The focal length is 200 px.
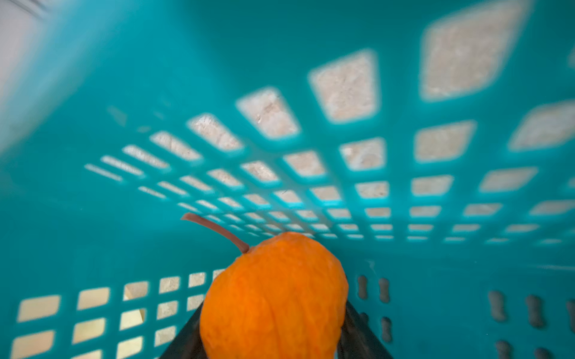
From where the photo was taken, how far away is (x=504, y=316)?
7.5cm

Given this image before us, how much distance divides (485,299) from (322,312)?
67mm

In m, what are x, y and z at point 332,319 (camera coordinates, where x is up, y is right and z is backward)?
(-0.042, 0.019, -0.071)

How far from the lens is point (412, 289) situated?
0.090m

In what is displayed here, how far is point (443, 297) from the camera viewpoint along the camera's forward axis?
0.085 m

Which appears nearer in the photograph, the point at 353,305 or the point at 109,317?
the point at 109,317

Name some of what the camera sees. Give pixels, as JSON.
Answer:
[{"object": "teal basket", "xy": [217, 77]}, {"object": "stemmed orange fruit", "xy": [274, 295]}]

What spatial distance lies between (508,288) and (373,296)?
0.048 meters

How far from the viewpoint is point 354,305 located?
100 mm

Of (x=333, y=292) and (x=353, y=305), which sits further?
(x=353, y=305)

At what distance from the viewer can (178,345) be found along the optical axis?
6.6cm

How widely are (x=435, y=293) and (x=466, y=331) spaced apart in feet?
0.048

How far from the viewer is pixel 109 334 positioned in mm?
82

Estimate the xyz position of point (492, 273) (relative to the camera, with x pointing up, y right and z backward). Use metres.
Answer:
(-0.030, 0.084, -0.079)

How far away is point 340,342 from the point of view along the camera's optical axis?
84mm

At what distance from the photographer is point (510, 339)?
74 mm

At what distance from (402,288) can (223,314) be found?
79mm
